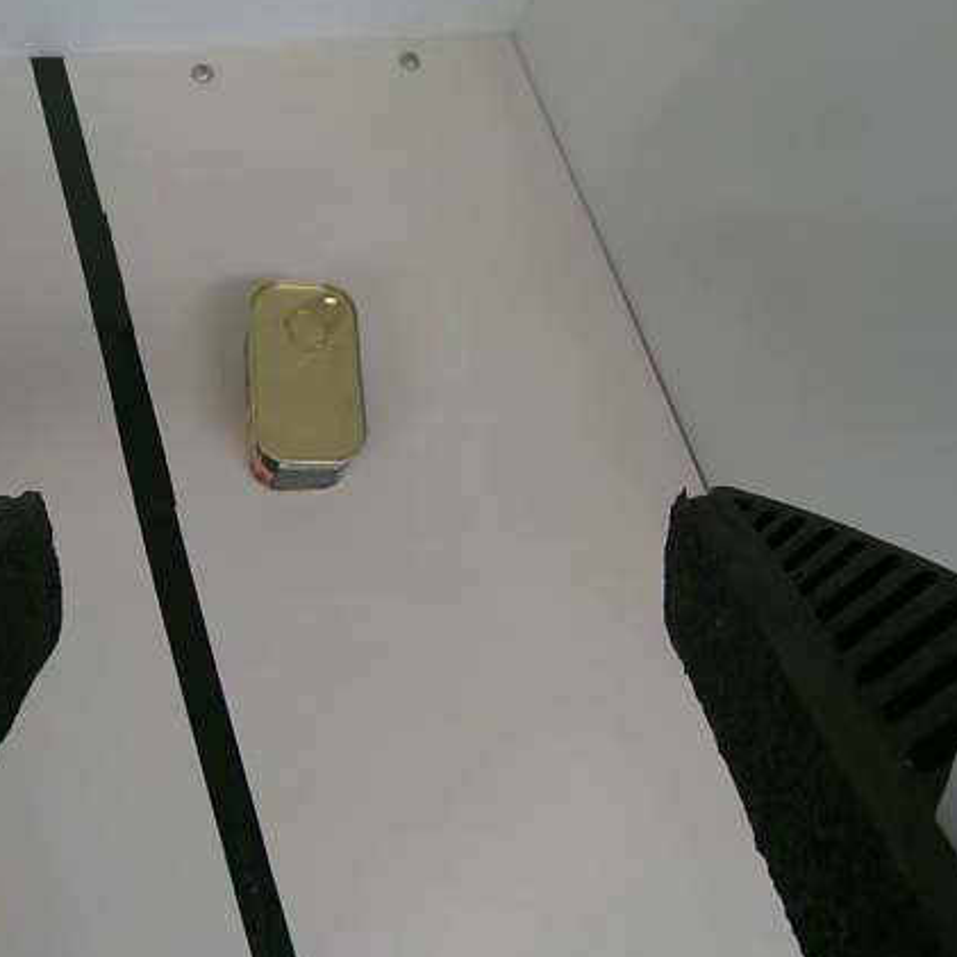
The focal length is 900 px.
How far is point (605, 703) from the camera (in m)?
0.472
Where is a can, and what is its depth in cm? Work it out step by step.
Position in the image: (301, 351)
Opposite edges: (299, 286), (310, 488)
Span in the image = √((310 - 299)² + (488 - 286)²) = 202 px
Real span ≈ 10.4 cm
Distance from the camera = focal length × real span / span in the image = 900 × 10.4 / 202 = 46.3 cm
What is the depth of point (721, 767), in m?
0.475
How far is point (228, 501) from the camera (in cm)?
46.0
